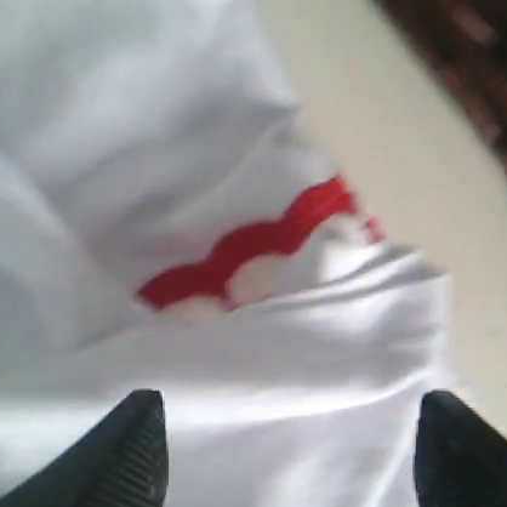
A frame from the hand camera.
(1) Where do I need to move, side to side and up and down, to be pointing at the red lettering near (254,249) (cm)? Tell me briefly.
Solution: Just 1.3 centimeters to the left and 0.5 centimeters up.
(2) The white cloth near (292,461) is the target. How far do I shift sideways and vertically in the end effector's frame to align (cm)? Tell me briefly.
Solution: Shift 0.1 centimeters to the right and 6.7 centimeters down.
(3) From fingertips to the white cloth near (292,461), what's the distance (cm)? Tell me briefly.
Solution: The white cloth near (292,461) is 10.3 centimeters away.
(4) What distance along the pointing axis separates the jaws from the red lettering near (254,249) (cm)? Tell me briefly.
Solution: About 10.4 centimeters along the axis.
